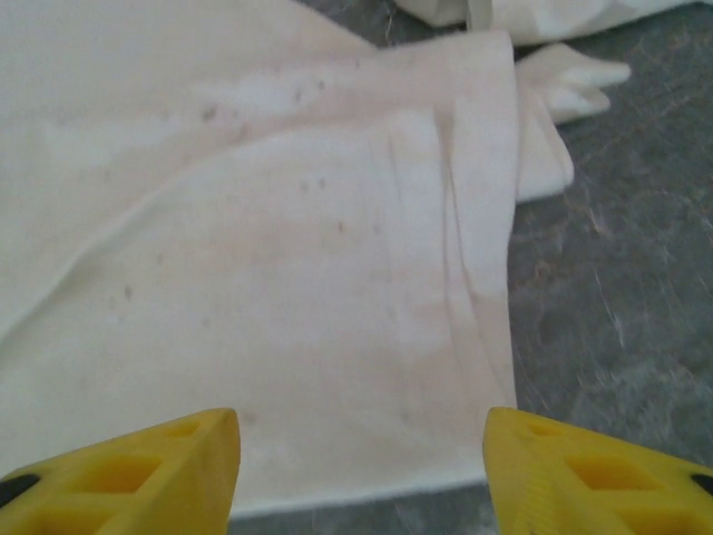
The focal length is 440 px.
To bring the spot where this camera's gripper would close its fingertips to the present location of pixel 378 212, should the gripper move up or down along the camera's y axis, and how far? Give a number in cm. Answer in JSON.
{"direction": "up", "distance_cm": 5.4}

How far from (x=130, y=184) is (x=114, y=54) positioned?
49 mm

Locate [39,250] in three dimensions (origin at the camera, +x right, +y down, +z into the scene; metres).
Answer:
(-0.113, -0.005, 0.151)

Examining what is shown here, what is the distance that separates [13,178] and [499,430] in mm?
175

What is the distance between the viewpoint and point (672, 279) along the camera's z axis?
0.17 meters

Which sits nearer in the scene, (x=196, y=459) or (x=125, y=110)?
(x=196, y=459)

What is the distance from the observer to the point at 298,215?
0.520ft

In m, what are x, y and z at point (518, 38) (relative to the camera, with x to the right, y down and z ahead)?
(0.057, -0.081, 0.156)

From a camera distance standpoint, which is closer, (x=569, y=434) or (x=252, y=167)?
(x=569, y=434)

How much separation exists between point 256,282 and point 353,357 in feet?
0.14

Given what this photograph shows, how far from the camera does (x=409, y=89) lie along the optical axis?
0.529 feet

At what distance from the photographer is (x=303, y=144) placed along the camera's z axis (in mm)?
160

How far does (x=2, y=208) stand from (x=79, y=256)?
0.103ft

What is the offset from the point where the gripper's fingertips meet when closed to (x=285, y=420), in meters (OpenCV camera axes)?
(-0.027, 0.020, 0.060)

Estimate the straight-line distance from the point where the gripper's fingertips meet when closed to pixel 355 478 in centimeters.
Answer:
7.3

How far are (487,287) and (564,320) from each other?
0.107ft

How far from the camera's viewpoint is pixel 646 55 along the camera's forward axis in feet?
0.57

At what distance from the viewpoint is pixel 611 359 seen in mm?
164

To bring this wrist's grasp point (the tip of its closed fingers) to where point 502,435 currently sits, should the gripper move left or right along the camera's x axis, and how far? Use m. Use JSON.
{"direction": "right", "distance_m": 0.027}

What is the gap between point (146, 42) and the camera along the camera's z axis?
0.16 meters

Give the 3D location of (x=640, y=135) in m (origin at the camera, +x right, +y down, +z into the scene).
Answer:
(0.111, -0.051, 0.171)

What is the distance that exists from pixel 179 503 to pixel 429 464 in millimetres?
110

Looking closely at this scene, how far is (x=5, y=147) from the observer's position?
0.500 feet

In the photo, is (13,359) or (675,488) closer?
(675,488)

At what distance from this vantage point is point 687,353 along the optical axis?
0.17 meters
